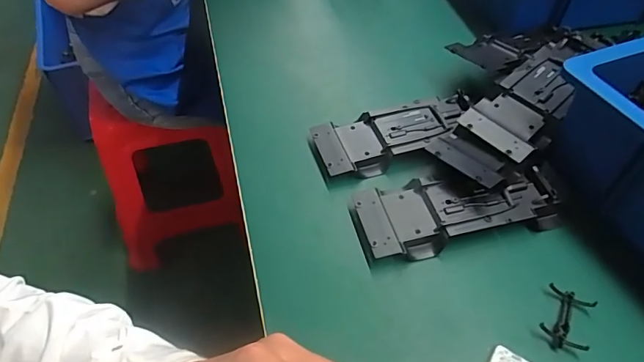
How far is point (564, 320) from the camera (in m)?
0.338
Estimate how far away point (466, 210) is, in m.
0.392
